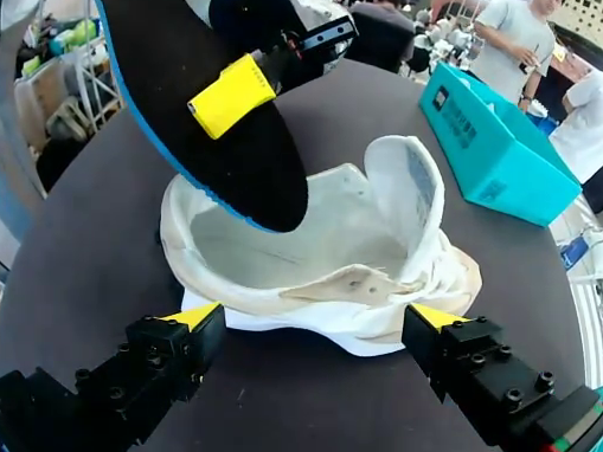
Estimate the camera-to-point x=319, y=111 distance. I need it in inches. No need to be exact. 16 inches.
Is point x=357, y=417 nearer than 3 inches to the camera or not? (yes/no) No.
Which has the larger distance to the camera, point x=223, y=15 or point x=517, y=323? Point x=517, y=323.
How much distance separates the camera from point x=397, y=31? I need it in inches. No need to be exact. 44 inches.
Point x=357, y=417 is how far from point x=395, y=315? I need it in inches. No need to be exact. 4 inches.
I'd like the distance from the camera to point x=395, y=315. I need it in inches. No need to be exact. 7 inches.
